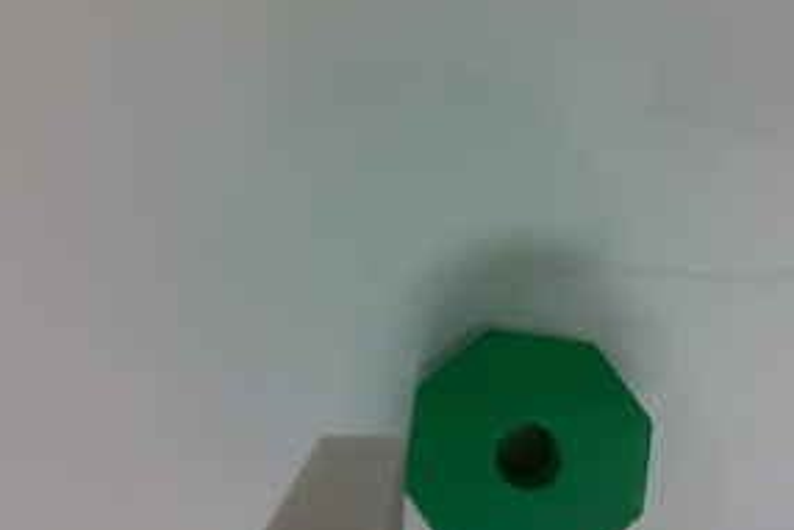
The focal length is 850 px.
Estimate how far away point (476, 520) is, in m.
0.21
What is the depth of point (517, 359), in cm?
21.0
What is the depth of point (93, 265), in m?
0.24
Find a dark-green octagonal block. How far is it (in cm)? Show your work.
Pixel: (531, 437)
Edge pixels: (412, 441), (644, 467)
Size in the image = √((644 - 412)² + (467 - 441)²) = 233 px
Real size ≈ 5.8 cm
Distance from the camera = focal length · real size / size in the image = 850 · 5.8 / 233 = 21.2 cm
